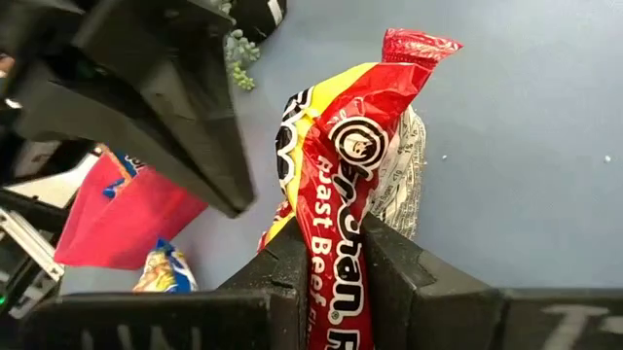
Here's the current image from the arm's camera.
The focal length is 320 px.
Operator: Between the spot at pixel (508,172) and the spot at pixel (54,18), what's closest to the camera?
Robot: the spot at pixel (54,18)
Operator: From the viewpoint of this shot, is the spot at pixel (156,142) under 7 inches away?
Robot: yep
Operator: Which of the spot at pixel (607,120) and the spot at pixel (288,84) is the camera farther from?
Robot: the spot at pixel (288,84)
